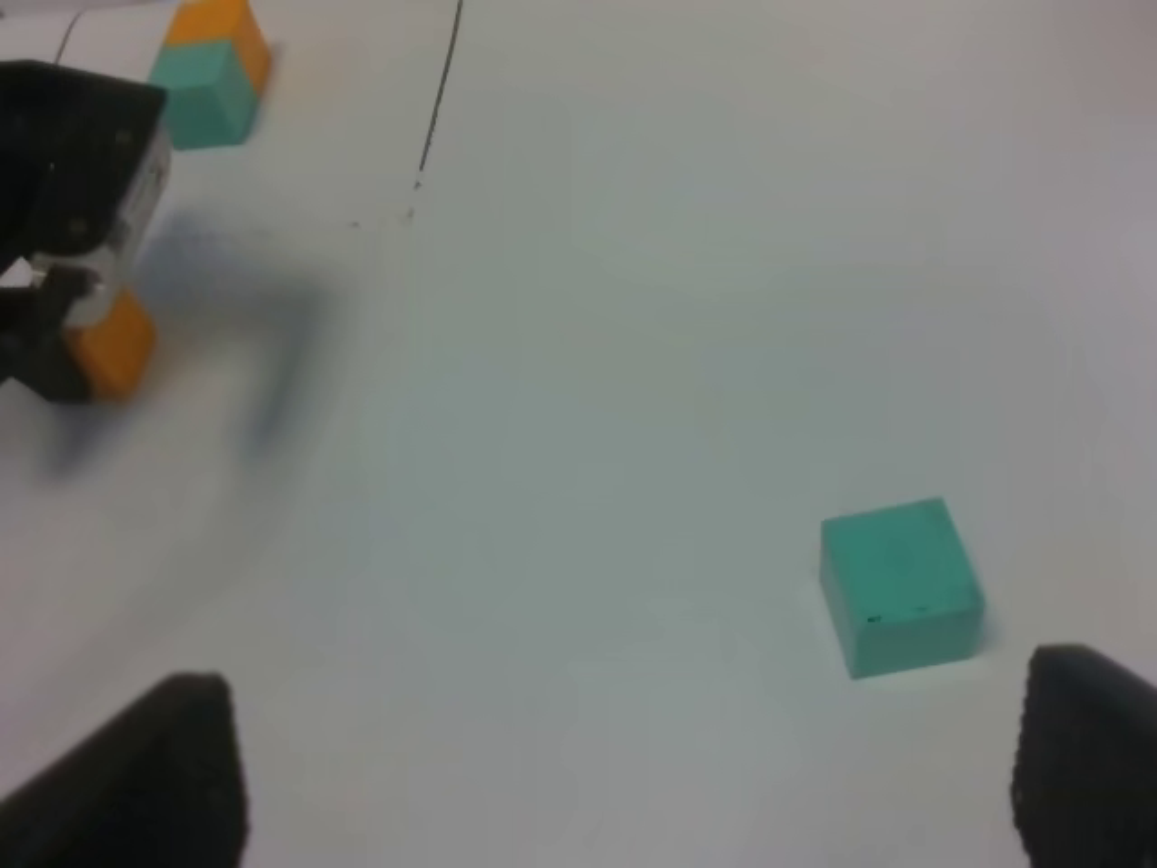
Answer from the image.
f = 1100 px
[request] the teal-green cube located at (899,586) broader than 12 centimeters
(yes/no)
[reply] No
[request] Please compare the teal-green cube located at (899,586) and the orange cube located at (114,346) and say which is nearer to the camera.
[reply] The teal-green cube
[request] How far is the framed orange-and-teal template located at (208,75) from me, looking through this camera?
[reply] 585 millimeters
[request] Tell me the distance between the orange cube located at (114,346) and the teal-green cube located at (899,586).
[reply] 346 millimeters
